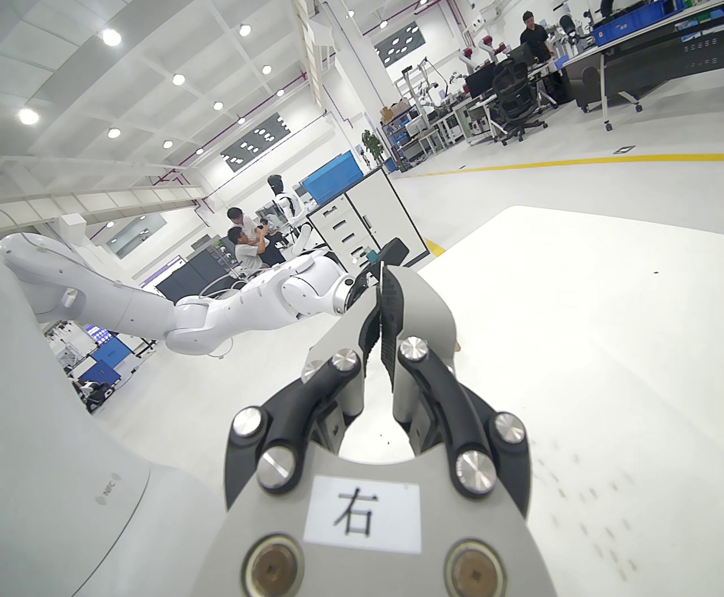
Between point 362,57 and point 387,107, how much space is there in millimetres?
920

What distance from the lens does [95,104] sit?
118.73 inches

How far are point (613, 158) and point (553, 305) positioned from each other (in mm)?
2539

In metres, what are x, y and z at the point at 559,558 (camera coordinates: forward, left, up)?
(0.184, -0.140, -0.204)

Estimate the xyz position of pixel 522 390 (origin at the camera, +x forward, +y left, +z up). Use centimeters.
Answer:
(30.8, -17.5, -12.0)

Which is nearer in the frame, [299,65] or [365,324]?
[365,324]

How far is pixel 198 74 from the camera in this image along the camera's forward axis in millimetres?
3890

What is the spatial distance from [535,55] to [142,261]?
26.244 ft

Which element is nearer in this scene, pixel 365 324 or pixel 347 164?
pixel 365 324

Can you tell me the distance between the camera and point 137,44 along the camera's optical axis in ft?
8.845

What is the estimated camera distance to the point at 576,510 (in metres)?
0.201

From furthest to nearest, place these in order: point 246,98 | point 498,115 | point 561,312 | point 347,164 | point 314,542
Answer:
point 246,98
point 498,115
point 347,164
point 561,312
point 314,542

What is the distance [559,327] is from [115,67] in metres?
4.760

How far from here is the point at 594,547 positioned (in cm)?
17.7

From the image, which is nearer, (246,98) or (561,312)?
(561,312)

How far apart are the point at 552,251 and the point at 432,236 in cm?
252.8

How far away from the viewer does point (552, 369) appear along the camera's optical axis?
0.307 m

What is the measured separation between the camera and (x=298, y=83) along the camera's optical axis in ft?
19.385

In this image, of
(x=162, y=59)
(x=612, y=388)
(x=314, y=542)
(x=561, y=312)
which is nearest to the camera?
(x=314, y=542)

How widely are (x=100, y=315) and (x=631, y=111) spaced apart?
4.035 metres

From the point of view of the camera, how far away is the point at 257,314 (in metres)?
0.530

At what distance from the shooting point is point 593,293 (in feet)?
1.163

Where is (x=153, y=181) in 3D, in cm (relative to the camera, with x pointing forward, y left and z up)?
(556.6, 468.5, 225.5)
